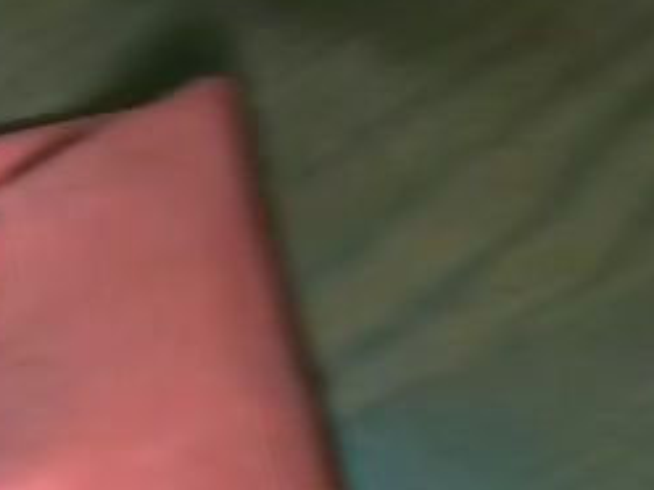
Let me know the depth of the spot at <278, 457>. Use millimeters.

192 millimeters

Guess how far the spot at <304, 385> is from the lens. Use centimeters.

21 centimeters

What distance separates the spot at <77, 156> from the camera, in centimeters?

20 centimeters

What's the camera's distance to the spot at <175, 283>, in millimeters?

187 millimeters

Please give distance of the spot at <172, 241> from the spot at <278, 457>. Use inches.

2 inches

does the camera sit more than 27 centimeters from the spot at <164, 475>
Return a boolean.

false

